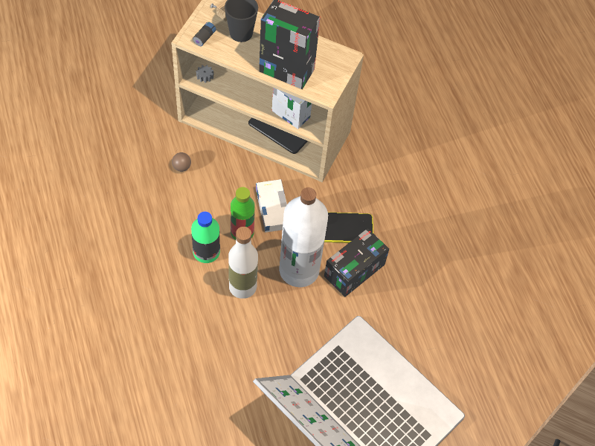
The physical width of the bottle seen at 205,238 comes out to 0.2 feet.
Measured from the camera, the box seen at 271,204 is 7.1 feet away.
